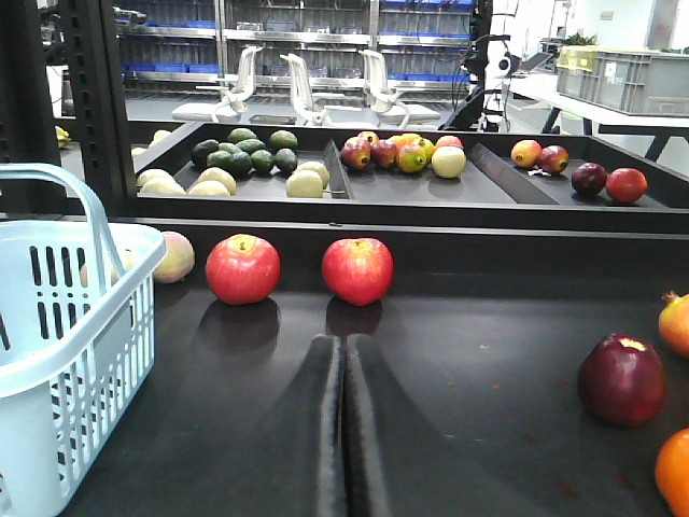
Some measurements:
the basket located at (75,333) approach depth from the fingertips	221 millimetres
lateral correction for the basket located at (75,333)	left
